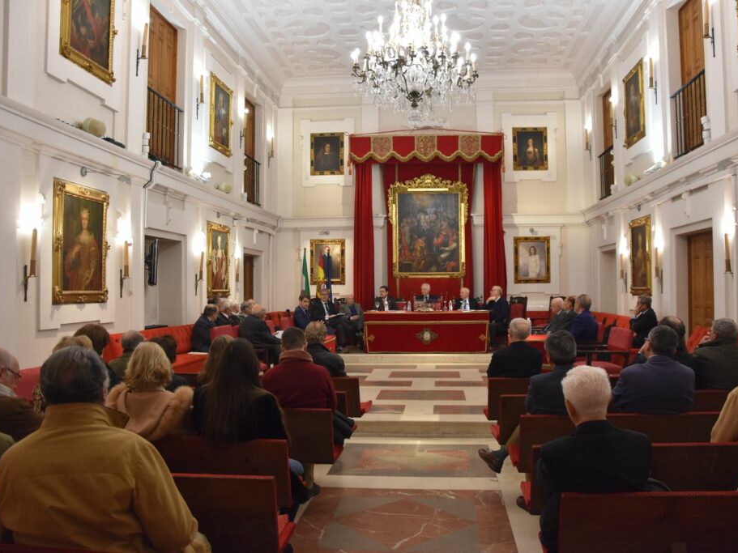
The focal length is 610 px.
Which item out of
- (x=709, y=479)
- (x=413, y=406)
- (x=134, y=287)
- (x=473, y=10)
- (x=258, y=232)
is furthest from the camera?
(x=258, y=232)

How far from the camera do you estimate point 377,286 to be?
1505cm

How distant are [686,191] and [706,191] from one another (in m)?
0.54

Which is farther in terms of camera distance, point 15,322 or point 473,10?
point 473,10

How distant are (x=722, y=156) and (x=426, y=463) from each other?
18.3 feet

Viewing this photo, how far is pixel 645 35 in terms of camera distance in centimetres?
1064

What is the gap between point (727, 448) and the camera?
2933 millimetres

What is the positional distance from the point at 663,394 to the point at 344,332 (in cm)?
950

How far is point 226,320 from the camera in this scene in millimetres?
10482

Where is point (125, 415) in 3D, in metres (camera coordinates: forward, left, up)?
(3.00, 1.18, -0.68)

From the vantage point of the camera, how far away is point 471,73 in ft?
32.2

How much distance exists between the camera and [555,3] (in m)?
11.7

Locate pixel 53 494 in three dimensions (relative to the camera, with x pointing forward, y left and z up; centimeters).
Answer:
(188, 96, -66)

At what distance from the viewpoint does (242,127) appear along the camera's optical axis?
1316cm

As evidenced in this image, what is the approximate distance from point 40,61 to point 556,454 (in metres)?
6.81

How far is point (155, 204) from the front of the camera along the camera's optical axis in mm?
9413

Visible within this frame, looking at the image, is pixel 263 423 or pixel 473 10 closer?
pixel 263 423

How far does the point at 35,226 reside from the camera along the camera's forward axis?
21.2ft

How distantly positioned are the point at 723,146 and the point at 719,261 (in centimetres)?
149

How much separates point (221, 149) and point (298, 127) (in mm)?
4202

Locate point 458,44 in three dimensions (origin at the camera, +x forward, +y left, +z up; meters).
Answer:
(13.75, -2.03, 5.23)

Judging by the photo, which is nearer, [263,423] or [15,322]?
[263,423]

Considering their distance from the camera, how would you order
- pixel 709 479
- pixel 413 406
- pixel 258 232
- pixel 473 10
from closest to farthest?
pixel 709 479 → pixel 413 406 → pixel 473 10 → pixel 258 232
